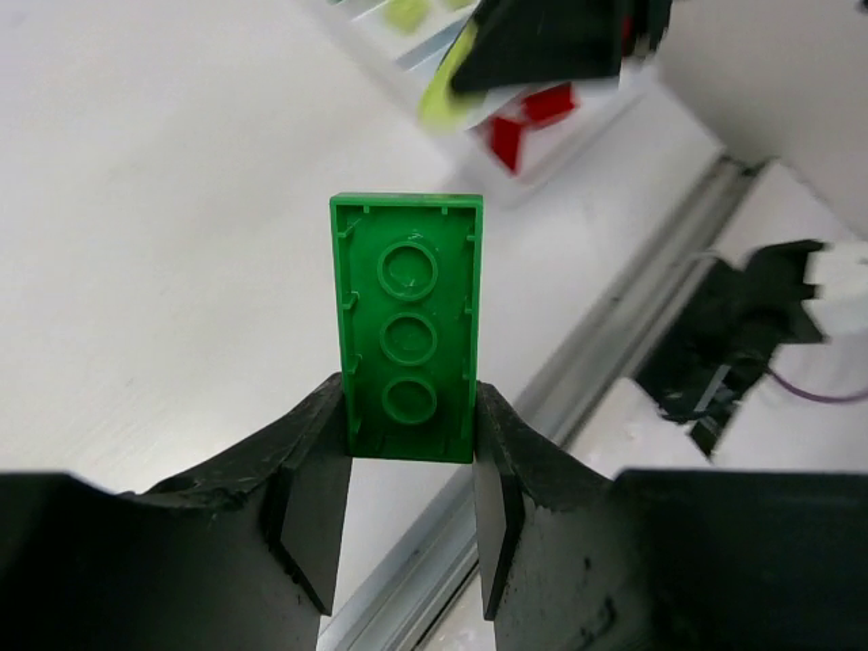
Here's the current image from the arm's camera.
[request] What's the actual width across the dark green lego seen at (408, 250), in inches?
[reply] My estimate is 1.2 in.
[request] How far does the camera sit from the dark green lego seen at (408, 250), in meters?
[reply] Depth: 0.116 m.
